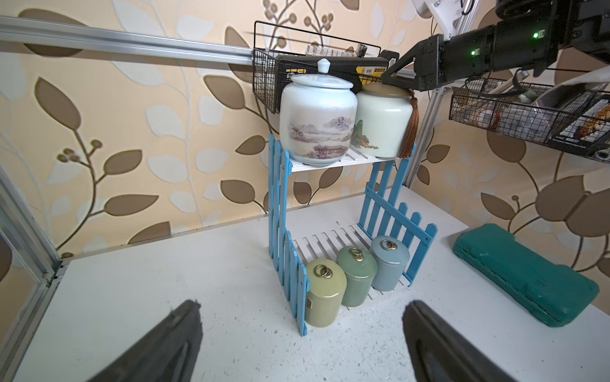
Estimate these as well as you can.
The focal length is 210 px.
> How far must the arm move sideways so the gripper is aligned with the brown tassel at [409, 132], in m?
Right: 0.194 metres.
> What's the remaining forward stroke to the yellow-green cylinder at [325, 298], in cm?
Approximately 17.6 centimetres.
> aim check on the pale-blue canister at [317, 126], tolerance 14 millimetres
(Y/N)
N.
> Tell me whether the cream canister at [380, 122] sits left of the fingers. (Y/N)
N.
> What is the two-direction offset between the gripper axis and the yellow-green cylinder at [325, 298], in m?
Right: 0.034 metres and down: 0.220 metres.
